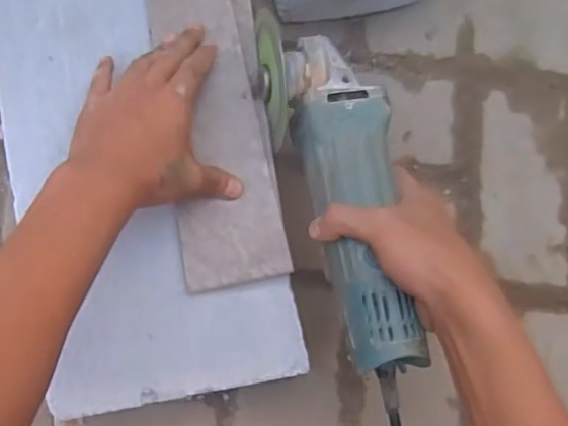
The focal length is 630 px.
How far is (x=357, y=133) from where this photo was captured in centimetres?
45.4

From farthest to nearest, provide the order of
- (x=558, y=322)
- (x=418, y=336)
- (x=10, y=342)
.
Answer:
(x=558, y=322), (x=418, y=336), (x=10, y=342)

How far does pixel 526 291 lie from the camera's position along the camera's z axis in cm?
61.3

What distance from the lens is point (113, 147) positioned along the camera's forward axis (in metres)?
0.39

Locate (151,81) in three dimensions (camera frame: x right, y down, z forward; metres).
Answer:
(-0.094, -0.091, 0.434)

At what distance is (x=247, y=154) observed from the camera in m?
0.49

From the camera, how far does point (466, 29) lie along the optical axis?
0.65m

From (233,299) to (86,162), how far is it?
0.535 feet

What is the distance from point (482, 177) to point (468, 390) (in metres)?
0.27

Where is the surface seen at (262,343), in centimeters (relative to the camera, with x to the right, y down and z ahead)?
(-1.8, 10.0, 47.6)

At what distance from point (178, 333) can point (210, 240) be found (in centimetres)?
7.4

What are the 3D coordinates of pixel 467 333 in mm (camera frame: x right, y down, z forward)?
(107, 73, 396)

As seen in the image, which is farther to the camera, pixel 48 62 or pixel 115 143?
pixel 48 62

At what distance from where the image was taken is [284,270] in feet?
1.56

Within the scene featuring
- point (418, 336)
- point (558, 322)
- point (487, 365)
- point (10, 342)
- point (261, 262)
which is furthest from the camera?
point (558, 322)

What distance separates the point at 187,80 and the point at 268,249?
0.448 feet

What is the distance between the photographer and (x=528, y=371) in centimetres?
38.2

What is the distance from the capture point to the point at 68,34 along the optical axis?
487 mm

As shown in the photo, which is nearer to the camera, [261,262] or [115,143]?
[115,143]

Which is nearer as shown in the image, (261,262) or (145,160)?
(145,160)

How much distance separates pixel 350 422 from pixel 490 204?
23.8 centimetres

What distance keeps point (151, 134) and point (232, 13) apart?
155mm

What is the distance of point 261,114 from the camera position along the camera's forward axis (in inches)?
19.50
